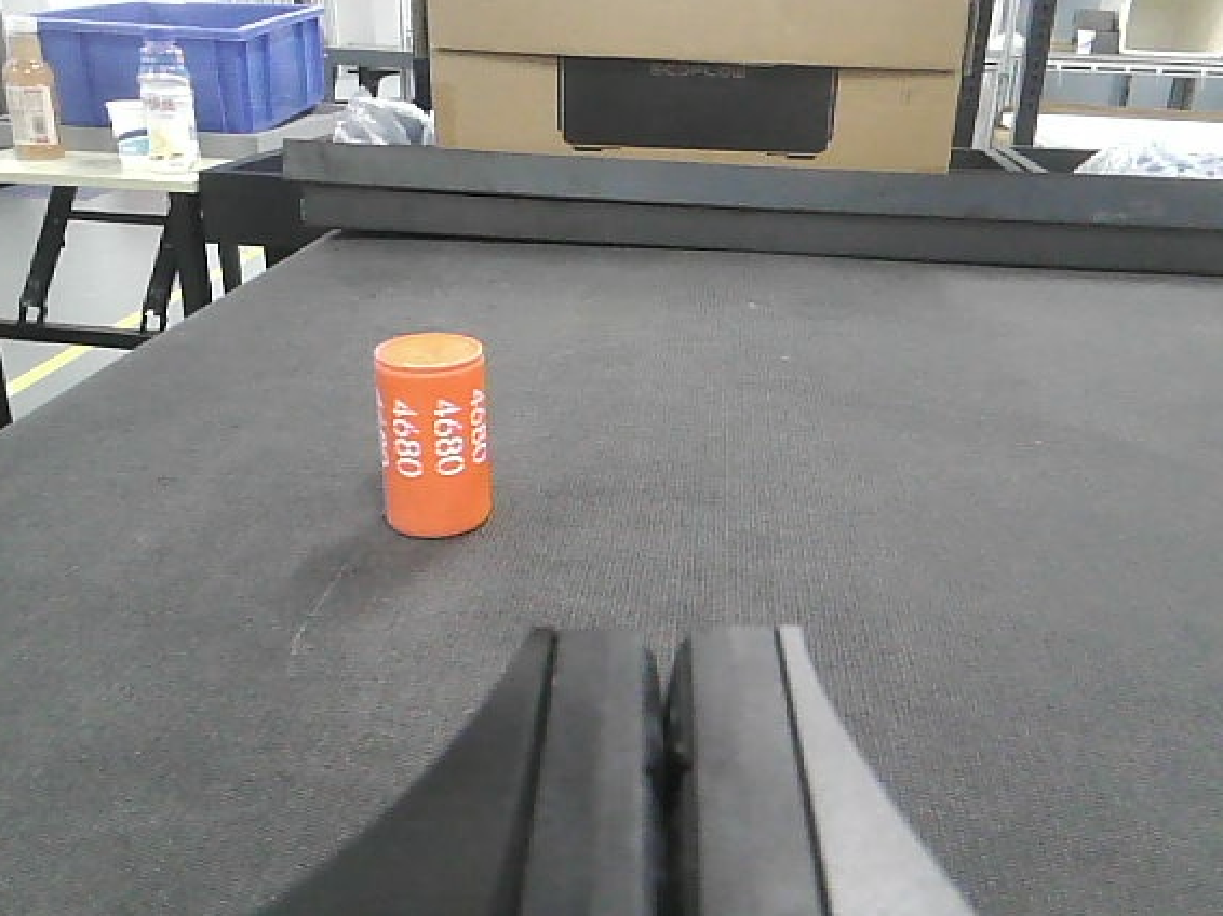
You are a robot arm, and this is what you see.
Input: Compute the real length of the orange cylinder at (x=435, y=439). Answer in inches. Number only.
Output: 3.5
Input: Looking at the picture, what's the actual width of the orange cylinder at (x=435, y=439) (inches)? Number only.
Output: 1.8
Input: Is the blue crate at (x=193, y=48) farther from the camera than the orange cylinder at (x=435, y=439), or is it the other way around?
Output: blue crate
